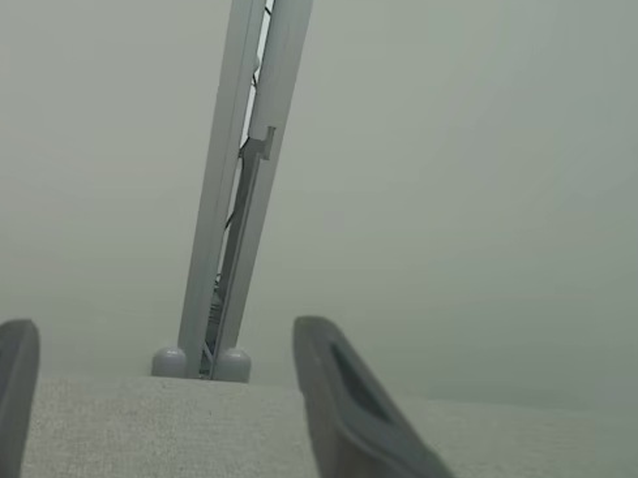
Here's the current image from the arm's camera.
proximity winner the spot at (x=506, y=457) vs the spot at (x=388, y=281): the spot at (x=506, y=457)
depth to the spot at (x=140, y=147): 62.4cm
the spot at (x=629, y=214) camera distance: 79.6cm
